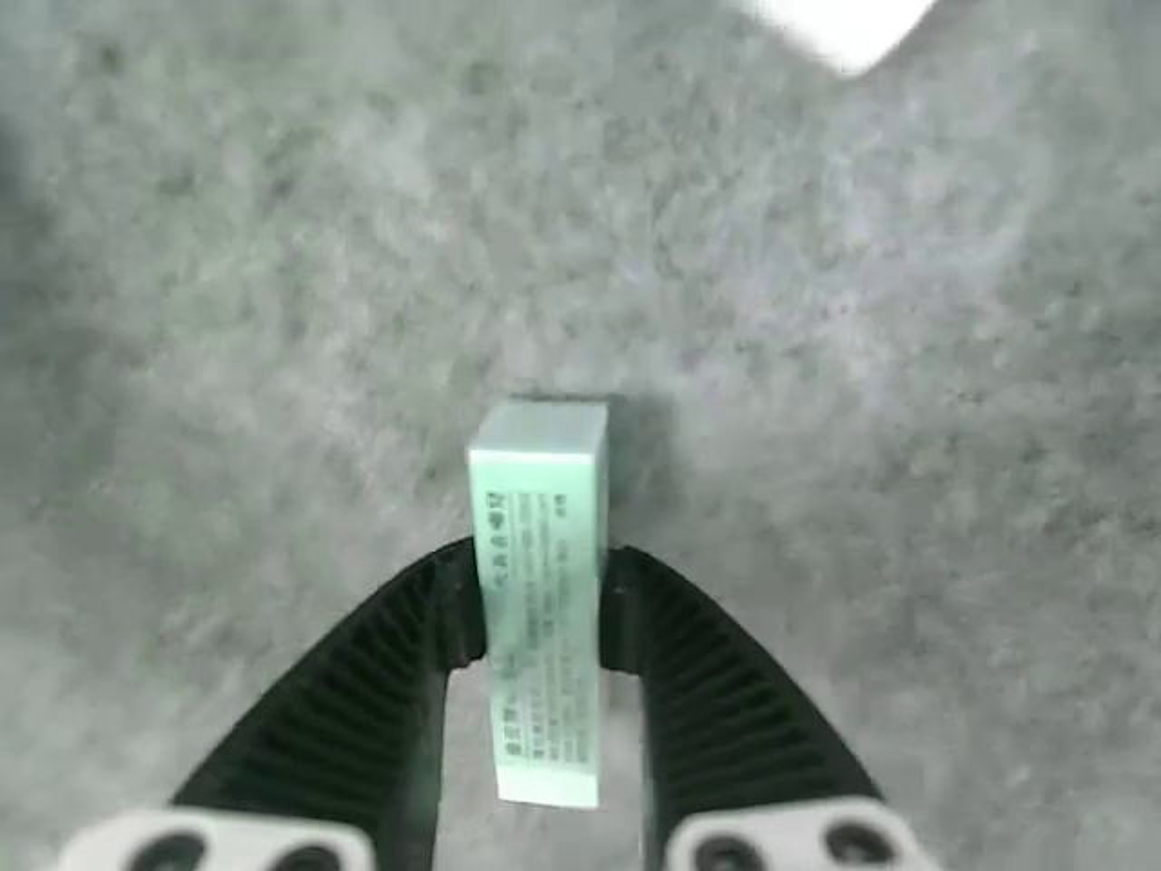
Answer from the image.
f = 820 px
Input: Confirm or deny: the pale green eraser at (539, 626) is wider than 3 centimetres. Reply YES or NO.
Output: NO
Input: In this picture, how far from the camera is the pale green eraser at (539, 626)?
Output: 11.2 centimetres
